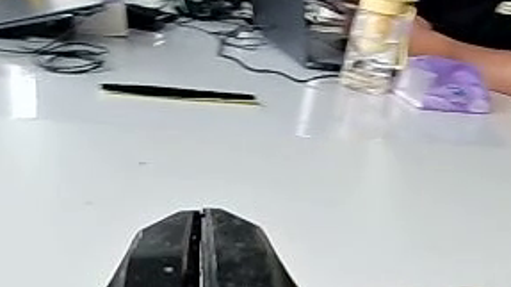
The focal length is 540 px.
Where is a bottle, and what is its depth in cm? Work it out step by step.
Pixel: (374, 61)
Edges: (353, 24), (409, 36)
Span in pixels = sqrt((409 - 353)^2 + (36 - 24)^2) = 57 px
Actual span: about 8.7 cm
Depth = focal length * actual span / span in pixels = 540 * 8.7 / 57 = 82.4 cm
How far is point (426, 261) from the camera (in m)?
0.441
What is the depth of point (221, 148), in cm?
58.3
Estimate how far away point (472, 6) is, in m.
1.165
